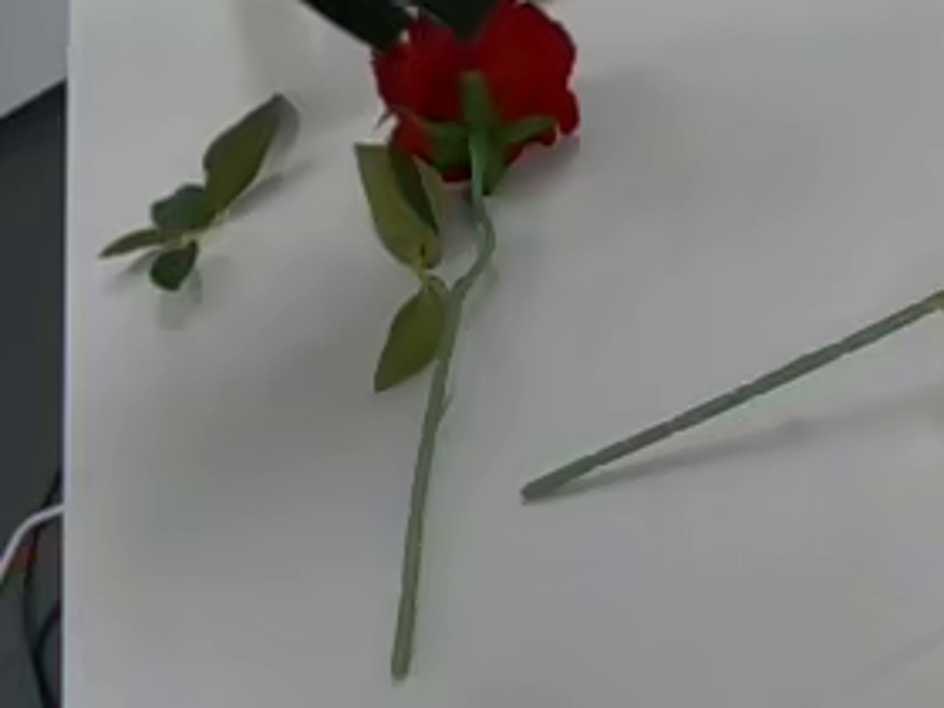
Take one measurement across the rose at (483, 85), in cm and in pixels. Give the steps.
True span: about 8.6 cm
Edge pixels: (391, 114), (575, 57)
Span in the image = sqrt((575 - 391)^2 + (114 - 57)^2) = 193 px
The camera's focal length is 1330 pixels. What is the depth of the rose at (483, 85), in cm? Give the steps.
Distance = focal length * true span / span in the image = 1330 * 8.6 / 193 = 59.3 cm
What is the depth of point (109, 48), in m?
0.912
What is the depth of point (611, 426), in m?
0.496
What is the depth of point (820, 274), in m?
0.502
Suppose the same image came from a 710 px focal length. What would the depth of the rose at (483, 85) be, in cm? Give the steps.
Distance = focal length * true span / span in the image = 710 * 8.6 / 193 = 31.6 cm
